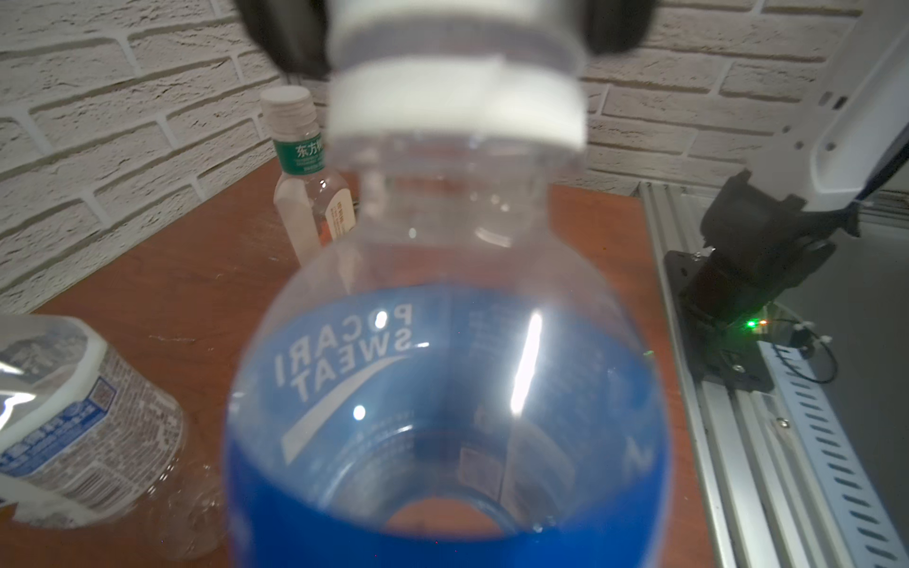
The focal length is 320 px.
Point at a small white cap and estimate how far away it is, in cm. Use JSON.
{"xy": [295, 107], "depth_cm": 26.7}
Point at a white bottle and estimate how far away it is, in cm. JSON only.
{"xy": [314, 202], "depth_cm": 31.5}
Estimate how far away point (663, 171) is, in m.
0.605
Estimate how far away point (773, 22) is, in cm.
45.8
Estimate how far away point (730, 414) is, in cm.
33.1
